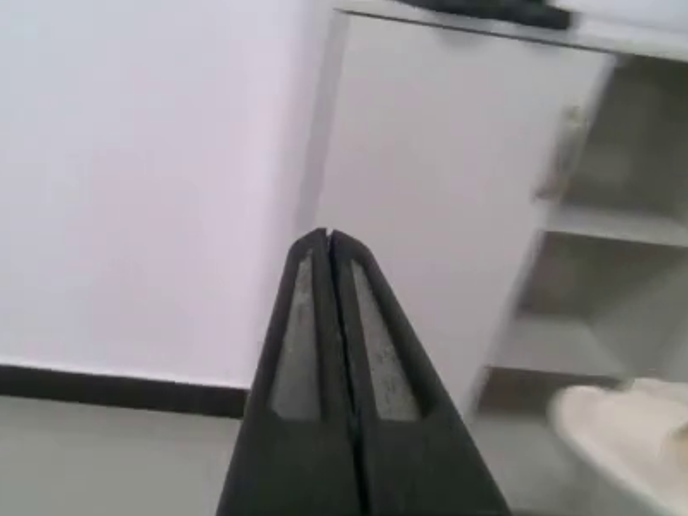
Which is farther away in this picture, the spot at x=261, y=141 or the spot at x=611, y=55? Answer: The spot at x=261, y=141.
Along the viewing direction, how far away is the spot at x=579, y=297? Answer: 986 mm.
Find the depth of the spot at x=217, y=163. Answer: 850 mm.
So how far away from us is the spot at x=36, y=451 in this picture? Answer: 922 mm.
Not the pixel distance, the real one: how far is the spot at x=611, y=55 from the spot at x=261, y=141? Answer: 475 mm.
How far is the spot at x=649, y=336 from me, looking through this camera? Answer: 829 mm.
